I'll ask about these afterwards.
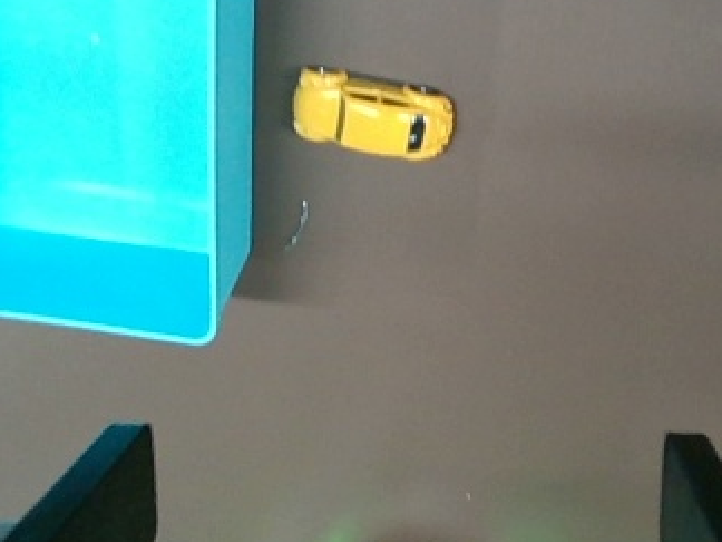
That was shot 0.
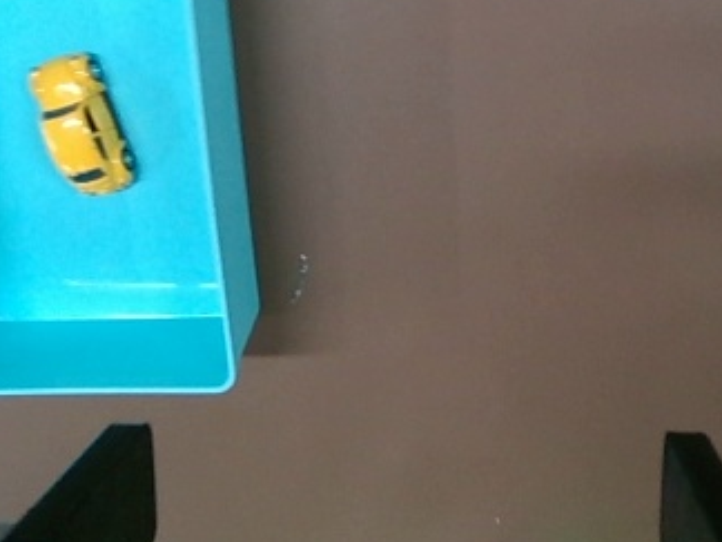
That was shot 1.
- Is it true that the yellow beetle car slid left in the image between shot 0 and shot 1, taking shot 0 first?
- Yes
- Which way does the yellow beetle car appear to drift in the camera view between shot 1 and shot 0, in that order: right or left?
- Right
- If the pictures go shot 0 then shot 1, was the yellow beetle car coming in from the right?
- Yes
